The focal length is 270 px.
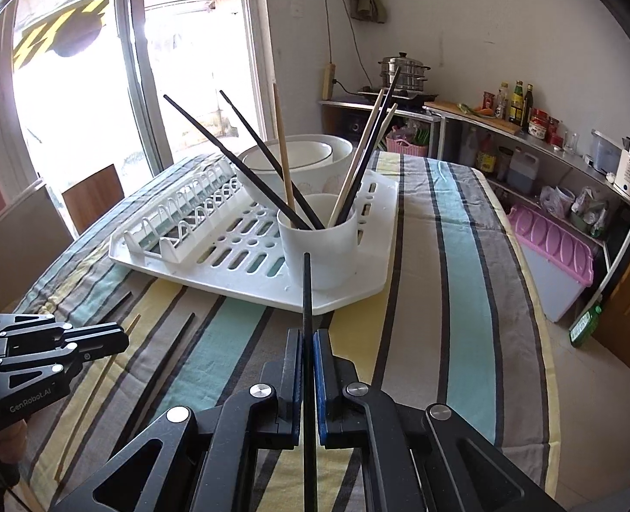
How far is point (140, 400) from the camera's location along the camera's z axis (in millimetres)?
161

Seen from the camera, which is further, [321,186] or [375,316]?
[321,186]

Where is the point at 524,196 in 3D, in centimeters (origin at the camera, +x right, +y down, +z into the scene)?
(108.6, -32.5, 104.2)

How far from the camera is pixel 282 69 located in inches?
45.42

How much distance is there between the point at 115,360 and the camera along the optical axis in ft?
0.619

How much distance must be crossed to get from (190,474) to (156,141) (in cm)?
134.3

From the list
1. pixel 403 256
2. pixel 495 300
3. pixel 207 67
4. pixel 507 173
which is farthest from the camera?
pixel 207 67

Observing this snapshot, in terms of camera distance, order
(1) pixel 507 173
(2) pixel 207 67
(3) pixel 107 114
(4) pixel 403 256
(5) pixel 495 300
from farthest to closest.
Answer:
(2) pixel 207 67
(1) pixel 507 173
(3) pixel 107 114
(4) pixel 403 256
(5) pixel 495 300

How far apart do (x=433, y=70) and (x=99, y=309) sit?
71.45 inches

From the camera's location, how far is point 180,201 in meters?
0.372

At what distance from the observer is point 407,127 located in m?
1.184

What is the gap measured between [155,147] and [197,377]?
124.2cm

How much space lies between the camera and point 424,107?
1.001 metres

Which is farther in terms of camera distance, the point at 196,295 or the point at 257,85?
the point at 257,85

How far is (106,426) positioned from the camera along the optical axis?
0.136 meters

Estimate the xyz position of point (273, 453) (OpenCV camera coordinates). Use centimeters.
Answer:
(-2.6, 12.9, 13.8)

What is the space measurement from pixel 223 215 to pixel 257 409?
1.056 ft

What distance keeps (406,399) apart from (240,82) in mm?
1695

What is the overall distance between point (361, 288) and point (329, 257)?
40mm

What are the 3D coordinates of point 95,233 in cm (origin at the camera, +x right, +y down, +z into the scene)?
(-42.2, -5.1, 38.7)

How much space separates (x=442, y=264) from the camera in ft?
0.875

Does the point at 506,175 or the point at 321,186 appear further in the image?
the point at 506,175

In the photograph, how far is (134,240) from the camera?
0.959 feet
